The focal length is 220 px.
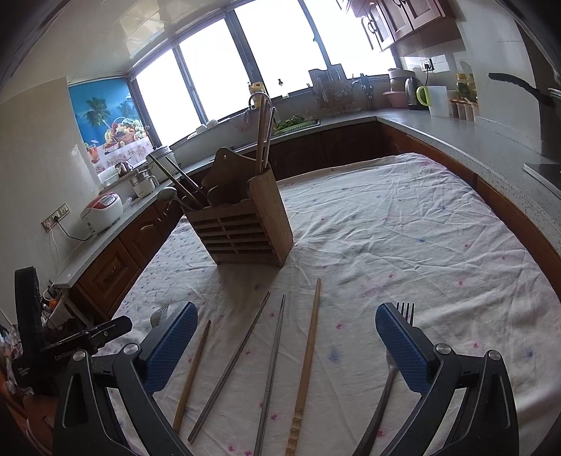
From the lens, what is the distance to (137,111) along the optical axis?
168.1 cm

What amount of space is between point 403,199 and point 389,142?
0.810 meters

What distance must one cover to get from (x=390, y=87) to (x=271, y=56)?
1.067m

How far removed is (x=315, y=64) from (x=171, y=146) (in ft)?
5.684

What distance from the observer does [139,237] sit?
1.070 metres

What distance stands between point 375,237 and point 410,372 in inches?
10.35

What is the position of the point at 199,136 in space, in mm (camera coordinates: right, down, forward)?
(-828, -1004, 1794)

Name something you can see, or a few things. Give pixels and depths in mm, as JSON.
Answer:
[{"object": "chopsticks", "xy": [309, 354], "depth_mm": 199}, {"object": "tablecloth", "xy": [403, 228], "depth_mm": 300}]

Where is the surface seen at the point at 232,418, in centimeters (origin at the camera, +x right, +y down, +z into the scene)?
(-5.2, 17.7, 15.6)

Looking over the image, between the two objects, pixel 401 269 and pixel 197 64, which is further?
pixel 197 64

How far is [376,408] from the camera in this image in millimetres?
130

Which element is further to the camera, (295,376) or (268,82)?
(268,82)

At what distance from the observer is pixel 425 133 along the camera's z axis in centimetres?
51.0

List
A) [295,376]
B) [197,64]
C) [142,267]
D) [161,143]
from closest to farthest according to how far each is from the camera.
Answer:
[295,376]
[142,267]
[197,64]
[161,143]

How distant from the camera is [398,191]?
38.9 centimetres

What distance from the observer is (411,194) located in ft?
1.198

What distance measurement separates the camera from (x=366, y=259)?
28.0cm

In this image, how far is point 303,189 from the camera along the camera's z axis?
0.534 meters
